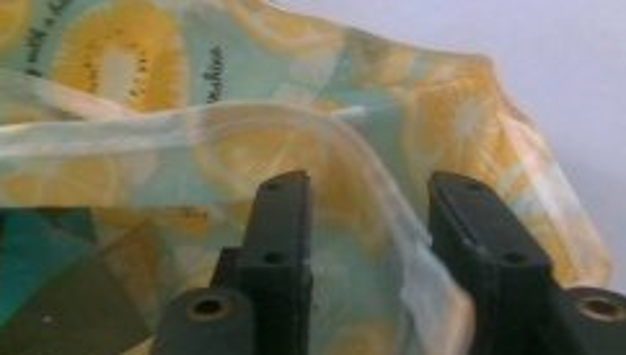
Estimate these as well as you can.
Prompt: What depth does the camera see the spot at (611, 128) at? [centimetres] Number only.
Response: 21.9

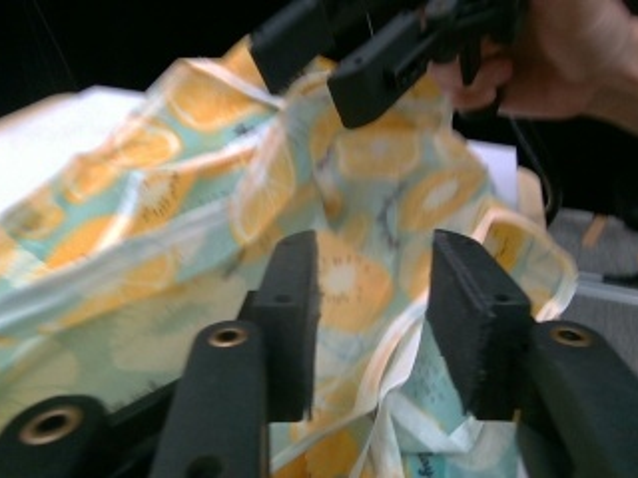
Prompt: What depth does the camera see the spot at (82, 20) at? [centimetres] Number only.
Response: 129.3

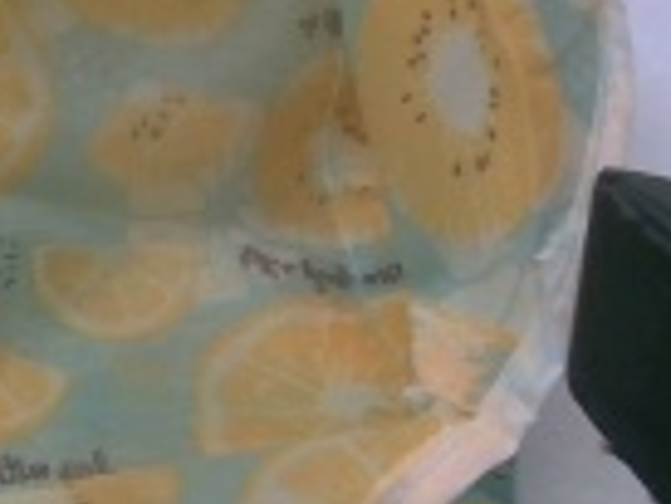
Prompt: What depth does the camera see the spot at (472, 134) at? [centimetres] Number only.
Response: 17.0

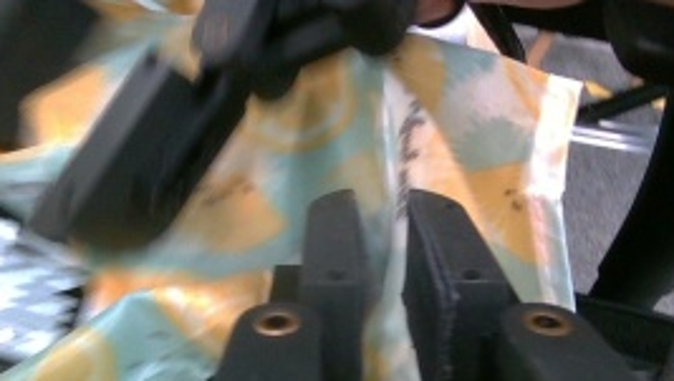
Prompt: What depth does the camera see the spot at (627, 36) at? [centimetres] Number only.
Response: 28.0

